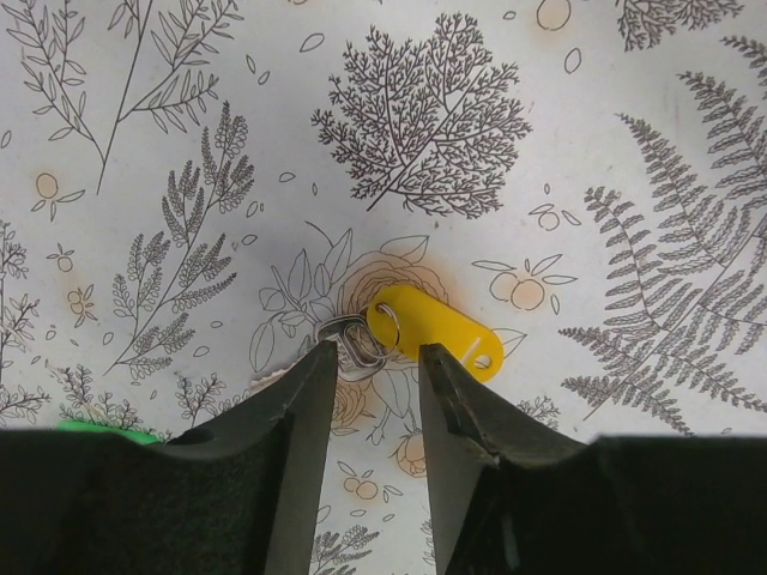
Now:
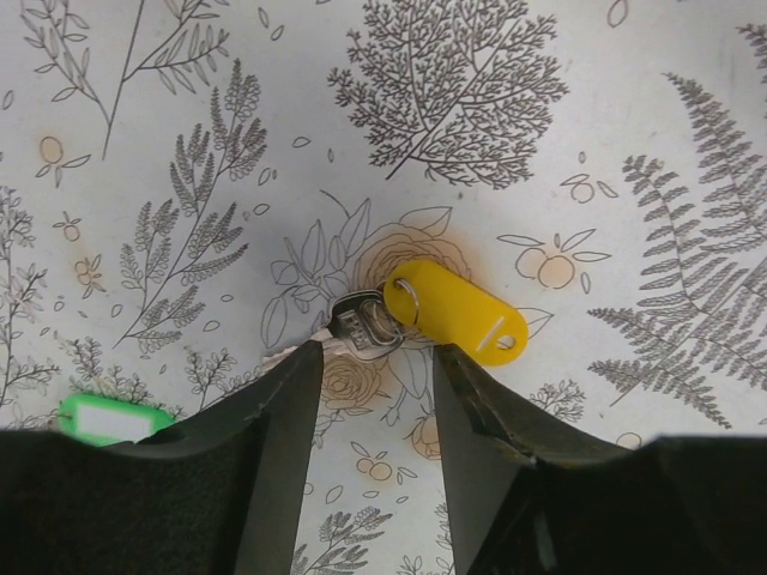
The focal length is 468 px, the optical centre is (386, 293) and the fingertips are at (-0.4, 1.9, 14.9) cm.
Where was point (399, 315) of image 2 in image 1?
[382, 338]
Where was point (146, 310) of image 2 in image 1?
[138, 338]
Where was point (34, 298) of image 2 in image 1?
[25, 328]
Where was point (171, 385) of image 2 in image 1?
[162, 410]
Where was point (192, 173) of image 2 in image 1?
[183, 206]
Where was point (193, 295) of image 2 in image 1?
[183, 322]
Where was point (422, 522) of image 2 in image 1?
[408, 540]
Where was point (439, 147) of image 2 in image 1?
[415, 181]
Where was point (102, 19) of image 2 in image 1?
[99, 65]
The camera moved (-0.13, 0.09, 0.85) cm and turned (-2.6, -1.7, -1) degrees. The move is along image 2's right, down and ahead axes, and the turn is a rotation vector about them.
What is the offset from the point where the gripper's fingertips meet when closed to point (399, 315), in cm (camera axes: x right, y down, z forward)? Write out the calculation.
Match in image 1: (382, 338)
Lens distortion: small
Without the rotation = (382, 338) rotated by (2.6, 1.7, 1) degrees = (395, 317)
Disparity in x = 395 - 399 = -4 px, too small to triangulate
Estimated depth ≈ 14.7 cm
Right of the camera = (x - centre x) * depth / focal length = (399 - 386) * 14.7 / 468 = 0.4 cm
Down from the camera = (y - centre y) * depth / focal length = (315 - 293) * 14.7 / 468 = 0.7 cm
From the fingertips = (right, down, depth) - fingertips = (0.4, 0.7, 14.7) - (-0.4, 1.9, 14.9) = (0.8, -1.2, -0.2) cm
If I closed now, would that point be between the fingertips? maybe
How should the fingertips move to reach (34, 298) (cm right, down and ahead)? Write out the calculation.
Match in image 1: (25, 328)
Lens distortion: small
Without the rotation = (25, 328) rotated by (2.6, 1.7, 1) degrees = (47, 300)
Disparity in x = 47 - 34 = 13 px
Pixels from centre = 47 - 386 = -339 px
Depth = (focal length * move right - pixels from centre * move ahead) / disparity = (468 * (-0.13) - (-339) * 0.85) / 13 = (-60.84 - (-288.15)) / 13 = 227.31 / 13 = 17.5 cm
Right of the camera ≈ -13.4 cm
Down from the camera ≈ 0.2 cm
From the fingertips = (right, down, depth) - fingertips = (-13.4, 0.2, 17.5) - (-0.4, 1.9, 14.9) = (-13.0, -1.7, 2.6) cm
If I closed now, would that point be between the fingertips? no
